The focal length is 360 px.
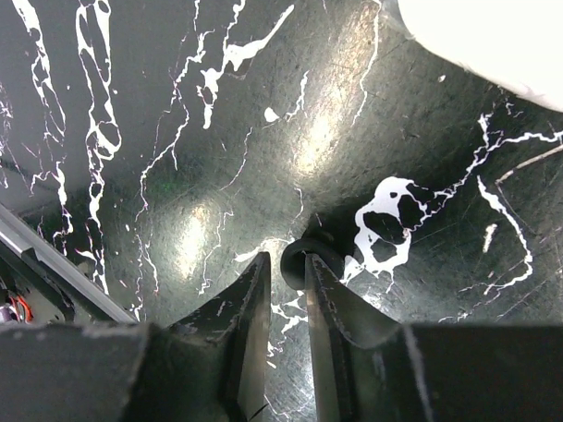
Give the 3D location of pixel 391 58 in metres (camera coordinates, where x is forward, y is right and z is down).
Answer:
(0.113, 0.035, -0.048)

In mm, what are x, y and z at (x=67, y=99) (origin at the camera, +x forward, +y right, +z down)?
(206, -121, -63)

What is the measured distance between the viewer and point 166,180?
19.1 cm

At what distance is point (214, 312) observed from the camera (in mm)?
86

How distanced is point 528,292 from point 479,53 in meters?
0.082

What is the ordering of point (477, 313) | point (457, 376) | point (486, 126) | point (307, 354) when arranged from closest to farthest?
point (457, 376)
point (486, 126)
point (477, 313)
point (307, 354)

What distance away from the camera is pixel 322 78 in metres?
0.127

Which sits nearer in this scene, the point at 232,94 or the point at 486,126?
the point at 486,126

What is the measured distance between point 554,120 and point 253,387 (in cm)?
10.7

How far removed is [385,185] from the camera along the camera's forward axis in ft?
0.428

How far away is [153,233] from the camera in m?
0.215

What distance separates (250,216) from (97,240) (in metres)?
0.141

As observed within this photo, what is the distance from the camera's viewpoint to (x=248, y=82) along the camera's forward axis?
143mm

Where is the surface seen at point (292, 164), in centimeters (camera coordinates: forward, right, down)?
(14.7, 0.5, -1.9)

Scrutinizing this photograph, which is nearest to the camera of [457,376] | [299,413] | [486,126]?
[457,376]

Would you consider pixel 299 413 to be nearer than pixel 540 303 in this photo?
No

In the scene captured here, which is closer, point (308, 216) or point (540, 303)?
point (540, 303)

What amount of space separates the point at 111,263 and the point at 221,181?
0.440ft

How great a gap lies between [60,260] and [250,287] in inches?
10.21

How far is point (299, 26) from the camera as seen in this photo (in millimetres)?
124

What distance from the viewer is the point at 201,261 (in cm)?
20.3

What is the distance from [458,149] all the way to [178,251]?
0.157m

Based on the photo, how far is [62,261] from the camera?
11.61 inches
